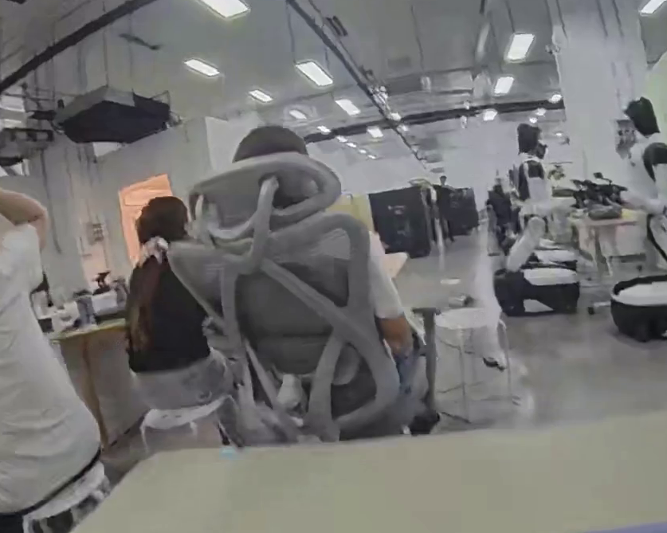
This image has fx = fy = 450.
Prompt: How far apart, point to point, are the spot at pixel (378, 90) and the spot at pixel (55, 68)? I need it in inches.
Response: The straight-line distance between the spot at pixel (378, 90) and the spot at pixel (55, 68) is 209.3 inches.

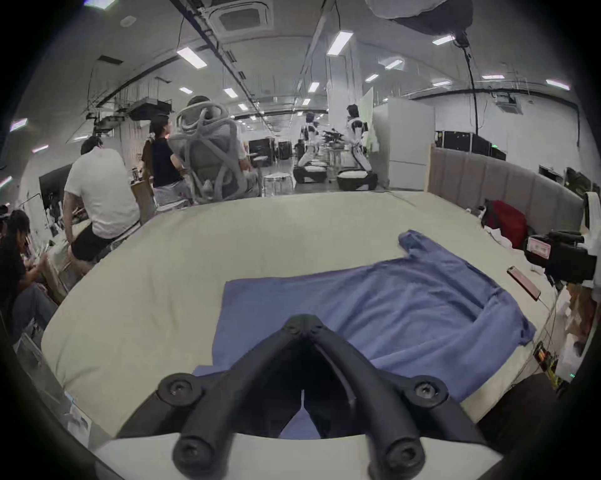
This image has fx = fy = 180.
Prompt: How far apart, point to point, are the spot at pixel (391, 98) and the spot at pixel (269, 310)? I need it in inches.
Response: The straight-line distance between the spot at pixel (391, 98) and the spot at pixel (269, 310) is 136.6 inches.

